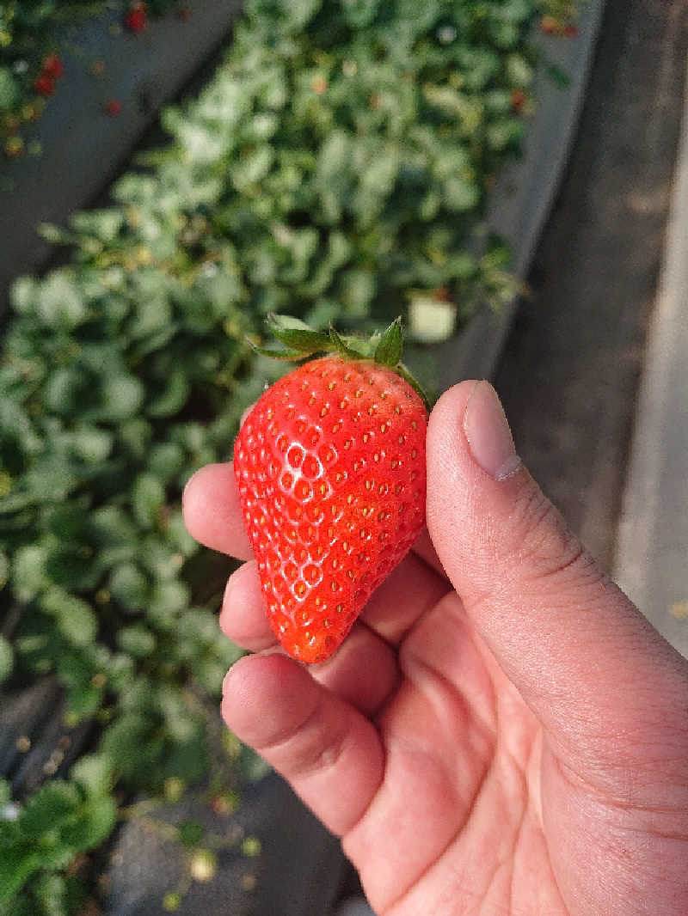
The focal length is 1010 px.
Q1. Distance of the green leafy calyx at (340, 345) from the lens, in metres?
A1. The camera is 0.170 m from the green leafy calyx at (340, 345).

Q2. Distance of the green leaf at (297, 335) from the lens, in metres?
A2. The camera is 0.169 m from the green leaf at (297, 335).

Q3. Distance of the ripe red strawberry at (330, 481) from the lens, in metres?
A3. The camera is 0.163 m from the ripe red strawberry at (330, 481).

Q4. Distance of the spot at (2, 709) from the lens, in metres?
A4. The camera is 0.251 m from the spot at (2, 709).

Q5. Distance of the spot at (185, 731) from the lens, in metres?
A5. The camera is 0.234 m from the spot at (185, 731).

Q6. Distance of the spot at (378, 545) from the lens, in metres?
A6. The camera is 0.167 m from the spot at (378, 545).

